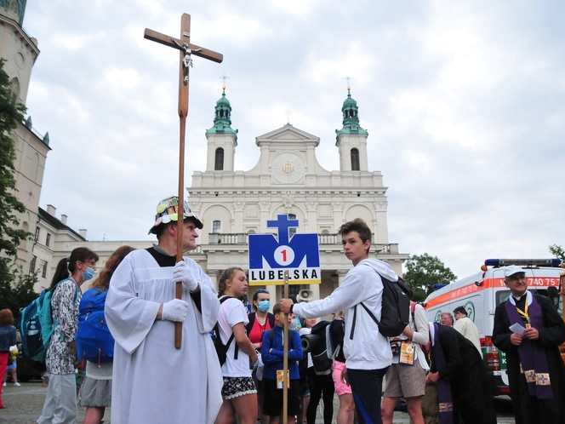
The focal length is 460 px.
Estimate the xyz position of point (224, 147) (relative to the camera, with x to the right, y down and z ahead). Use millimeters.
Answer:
(-6061, -6701, 47729)

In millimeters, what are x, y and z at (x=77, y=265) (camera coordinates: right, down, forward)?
(-2331, 603, 5233)

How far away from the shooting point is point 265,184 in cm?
4589

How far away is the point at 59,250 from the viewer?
4745 centimetres

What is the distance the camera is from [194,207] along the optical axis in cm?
4588

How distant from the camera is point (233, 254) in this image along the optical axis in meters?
37.5

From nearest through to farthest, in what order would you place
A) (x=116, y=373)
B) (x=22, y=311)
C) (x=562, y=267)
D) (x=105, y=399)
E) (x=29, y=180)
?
(x=116, y=373)
(x=105, y=399)
(x=22, y=311)
(x=562, y=267)
(x=29, y=180)

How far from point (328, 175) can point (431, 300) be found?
3234 centimetres

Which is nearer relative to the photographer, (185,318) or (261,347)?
(185,318)

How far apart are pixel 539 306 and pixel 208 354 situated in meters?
3.86

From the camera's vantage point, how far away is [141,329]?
2.95 meters

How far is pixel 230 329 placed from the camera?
4.85 m

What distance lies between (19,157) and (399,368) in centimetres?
3700

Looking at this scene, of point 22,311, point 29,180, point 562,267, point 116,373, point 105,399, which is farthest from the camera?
point 29,180

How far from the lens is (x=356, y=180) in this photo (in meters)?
46.6

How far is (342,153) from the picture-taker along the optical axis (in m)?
47.9

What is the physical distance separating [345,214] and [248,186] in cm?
1003

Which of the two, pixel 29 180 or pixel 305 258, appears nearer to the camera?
pixel 305 258

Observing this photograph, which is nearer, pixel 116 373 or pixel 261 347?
pixel 116 373

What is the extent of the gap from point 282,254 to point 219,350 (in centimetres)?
154

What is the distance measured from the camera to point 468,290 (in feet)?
35.4

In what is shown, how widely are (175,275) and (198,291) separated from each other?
0.77 feet

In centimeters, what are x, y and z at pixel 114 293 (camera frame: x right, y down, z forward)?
(-109, 53, 298)
